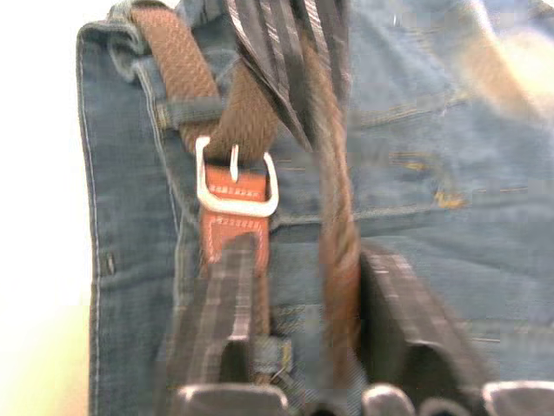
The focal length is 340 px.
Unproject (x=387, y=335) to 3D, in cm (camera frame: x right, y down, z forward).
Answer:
(2.1, 2.4, 6.6)

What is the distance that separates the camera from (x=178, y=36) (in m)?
0.180

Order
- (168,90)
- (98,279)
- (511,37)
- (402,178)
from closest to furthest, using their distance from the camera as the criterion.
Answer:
(98,279)
(168,90)
(402,178)
(511,37)

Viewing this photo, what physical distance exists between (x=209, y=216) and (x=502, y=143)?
23.4 centimetres

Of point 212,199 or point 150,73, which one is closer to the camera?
point 212,199

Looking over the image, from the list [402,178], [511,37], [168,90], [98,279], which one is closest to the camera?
[98,279]

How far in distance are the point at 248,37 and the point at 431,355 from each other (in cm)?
8.4

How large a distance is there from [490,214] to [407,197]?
6.4 cm

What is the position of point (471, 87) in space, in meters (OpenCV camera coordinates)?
(0.156, -0.096, 0.270)

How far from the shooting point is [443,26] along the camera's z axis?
0.289 metres

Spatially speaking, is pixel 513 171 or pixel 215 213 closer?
pixel 215 213

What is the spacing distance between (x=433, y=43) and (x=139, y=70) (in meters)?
0.235

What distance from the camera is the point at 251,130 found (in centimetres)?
13.4

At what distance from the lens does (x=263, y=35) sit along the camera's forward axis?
0.089m

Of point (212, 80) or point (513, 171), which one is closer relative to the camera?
point (212, 80)

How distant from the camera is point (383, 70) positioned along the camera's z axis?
0.257m

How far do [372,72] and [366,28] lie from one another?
43mm

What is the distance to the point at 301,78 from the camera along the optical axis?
0.089 m

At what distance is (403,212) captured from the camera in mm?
208

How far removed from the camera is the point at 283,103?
0.088m

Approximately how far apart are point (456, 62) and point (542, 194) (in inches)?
4.87

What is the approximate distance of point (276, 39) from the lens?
0.293ft

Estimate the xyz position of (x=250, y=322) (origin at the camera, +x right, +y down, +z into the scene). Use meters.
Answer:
(-0.005, 0.021, 0.062)
